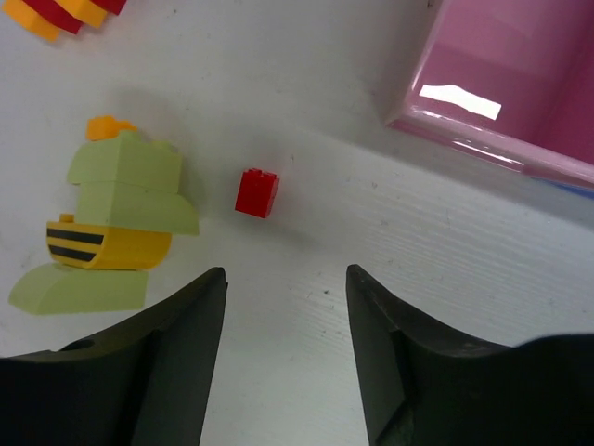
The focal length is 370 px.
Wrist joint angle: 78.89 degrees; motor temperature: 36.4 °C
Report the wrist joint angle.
78.89 degrees

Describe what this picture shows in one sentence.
Two black gripper fingers reach over a pale surface holding a small red toy brick, a pale green and yellow striped block toy, some red and orange pieces, and a pink container.

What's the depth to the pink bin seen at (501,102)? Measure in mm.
approximately 166 mm

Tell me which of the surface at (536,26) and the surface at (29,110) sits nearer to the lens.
the surface at (536,26)

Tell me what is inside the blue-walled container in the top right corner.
The container's walls are pink, not blue, and nothing can be seen inside the visible part.

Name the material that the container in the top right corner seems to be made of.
It seems to be made of shiny plastic.

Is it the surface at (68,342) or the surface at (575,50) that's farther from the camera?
the surface at (68,342)

